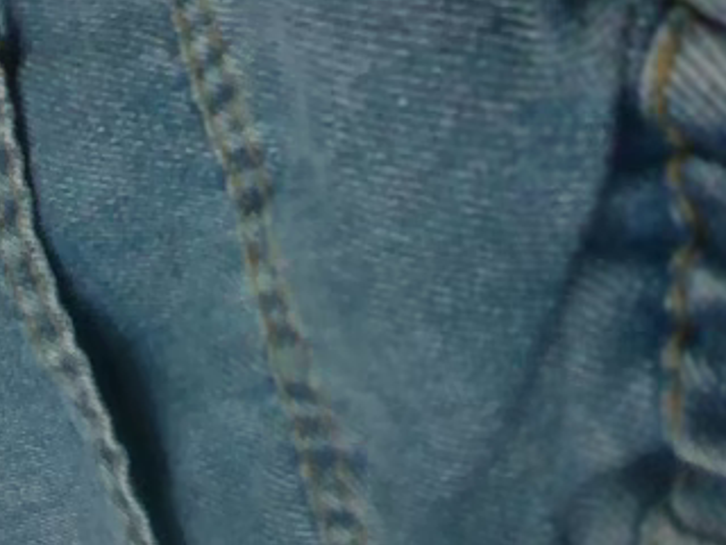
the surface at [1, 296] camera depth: 214 mm.
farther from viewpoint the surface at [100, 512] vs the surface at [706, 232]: The surface at [100, 512].
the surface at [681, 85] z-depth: 126 mm.
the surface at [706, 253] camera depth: 130 mm.
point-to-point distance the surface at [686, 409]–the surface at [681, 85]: 30 mm.
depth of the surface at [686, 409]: 133 mm.
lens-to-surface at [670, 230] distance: 132 mm.
